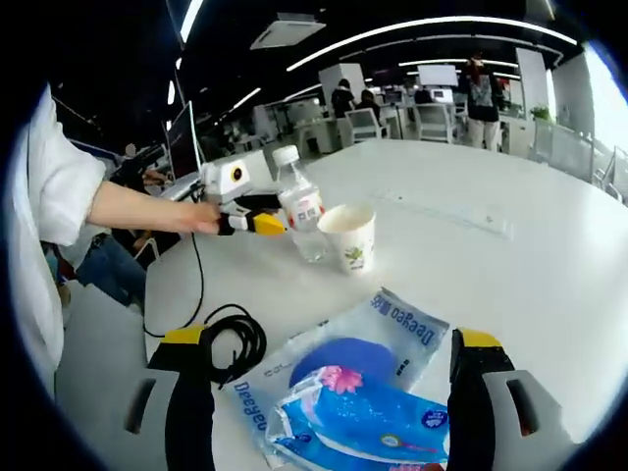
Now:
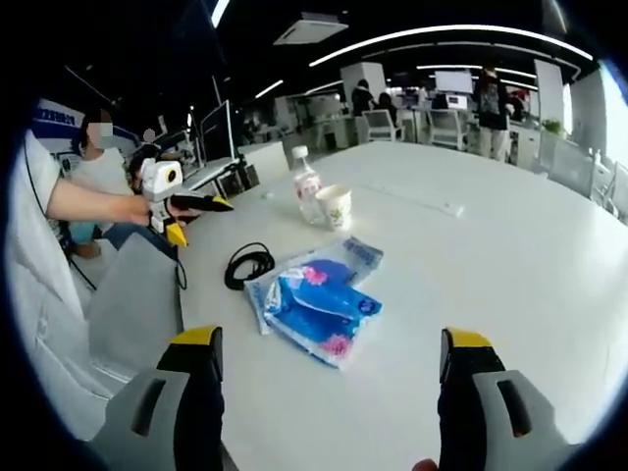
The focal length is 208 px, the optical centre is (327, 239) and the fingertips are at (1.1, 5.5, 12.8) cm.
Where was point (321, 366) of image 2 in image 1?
out of view
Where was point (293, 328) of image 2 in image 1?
[321, 464]
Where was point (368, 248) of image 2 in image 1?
[421, 317]
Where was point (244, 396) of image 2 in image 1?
out of view
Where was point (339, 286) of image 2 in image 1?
[384, 390]
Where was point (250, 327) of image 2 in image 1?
[252, 458]
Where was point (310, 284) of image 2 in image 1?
[336, 392]
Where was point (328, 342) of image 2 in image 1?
out of view
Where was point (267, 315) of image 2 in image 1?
[274, 445]
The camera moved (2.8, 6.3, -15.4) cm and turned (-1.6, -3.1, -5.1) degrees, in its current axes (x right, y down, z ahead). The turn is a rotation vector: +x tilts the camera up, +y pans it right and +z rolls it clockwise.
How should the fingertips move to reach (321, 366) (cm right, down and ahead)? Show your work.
Match in image 1: out of view, so can't triangulate
Depth ~ 21.5 cm
Right of the camera ~ -0.7 cm
Down from the camera ~ 15.2 cm
From the fingertips = (right, down, depth) - fingertips = (-0.7, 15.2, 21.5) - (1.1, 5.5, 12.8) = (-1.8, 9.7, 8.7) cm
Between the fingers? no
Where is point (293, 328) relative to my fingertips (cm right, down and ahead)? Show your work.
Match in image 1: (321, 464)
Lens distortion: too large to triangulate
Depth ~ 25.0 cm
Right of the camera ~ -4.4 cm
Down from the camera ~ 11.5 cm
From the fingertips = (right, down, depth) - fingertips = (-4.4, 11.5, 25.0) - (1.1, 5.5, 12.8) = (-5.5, 6.0, 12.2) cm
Between the fingers? no
